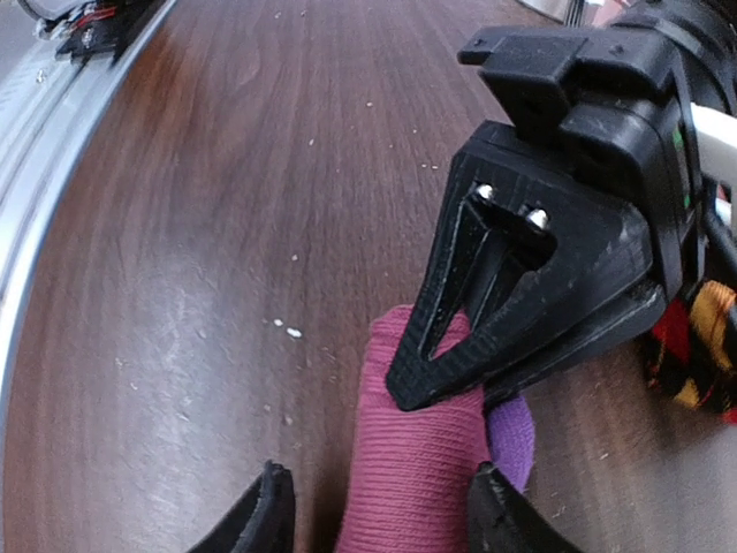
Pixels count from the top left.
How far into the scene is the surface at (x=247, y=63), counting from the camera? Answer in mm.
223 millimetres

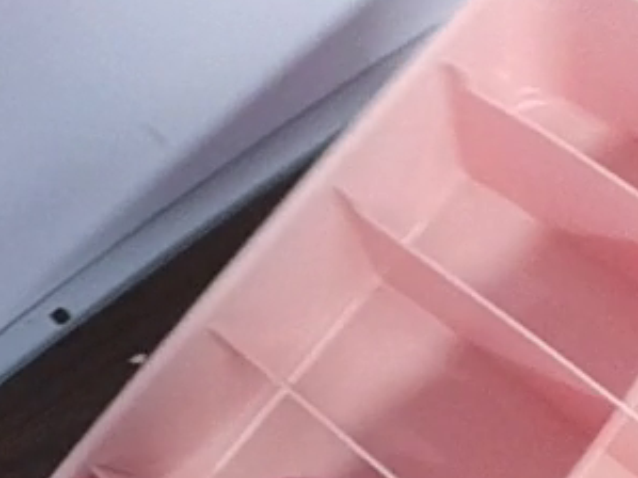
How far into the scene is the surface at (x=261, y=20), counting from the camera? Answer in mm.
287 millimetres

